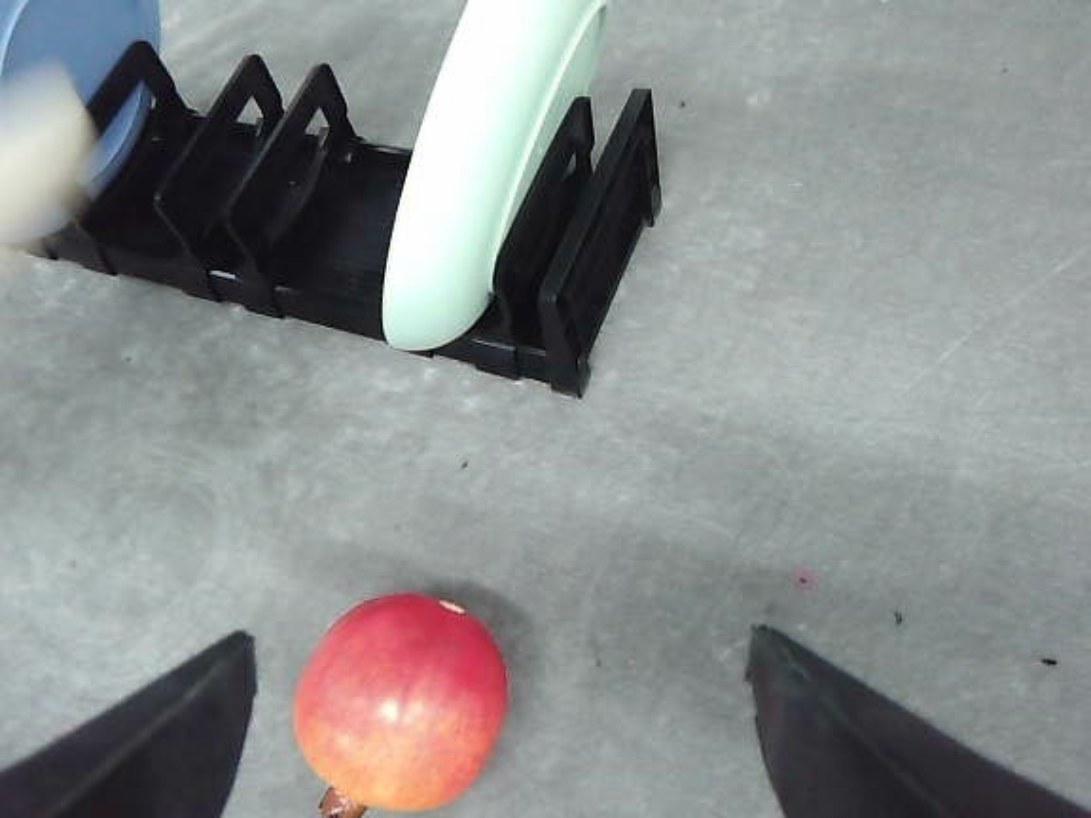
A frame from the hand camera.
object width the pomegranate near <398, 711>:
79 mm
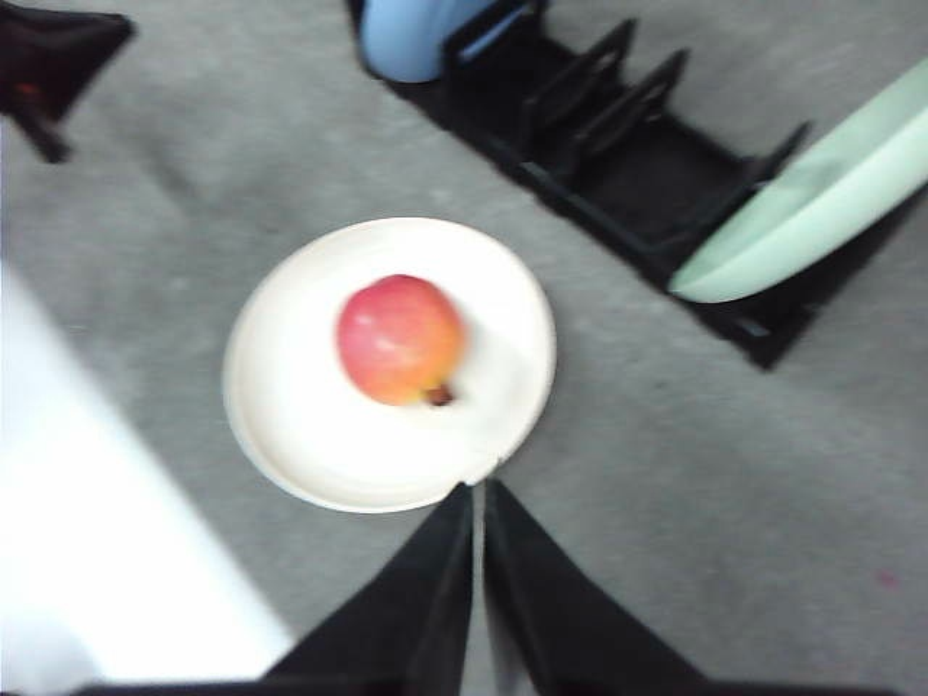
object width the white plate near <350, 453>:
205 mm
